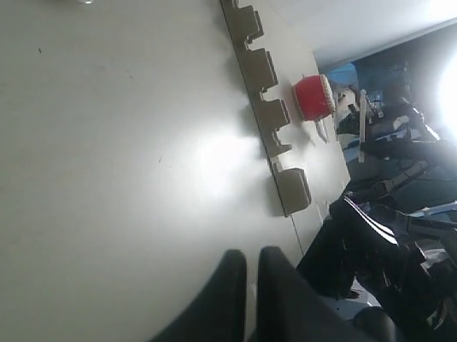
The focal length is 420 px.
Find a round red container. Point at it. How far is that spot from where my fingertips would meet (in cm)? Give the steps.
Where the fingertips would meet: pixel (257, 297), depth ≈ 12.0 cm
Round red container: pixel (313, 95), depth ≈ 128.8 cm
Ahead = object depth - fingertip depth = 128.8 - 12.0 = 116.8 cm
Right of the fingertips ≈ 18.8 cm
Down from the fingertips ≈ -31.0 cm
Total distance = √(ahead² + right² + down²) = √(116.8² + 18.8² + (-31.0)²) = 122.3 cm
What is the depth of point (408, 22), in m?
2.207
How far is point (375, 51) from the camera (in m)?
2.568
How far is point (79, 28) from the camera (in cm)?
38.8
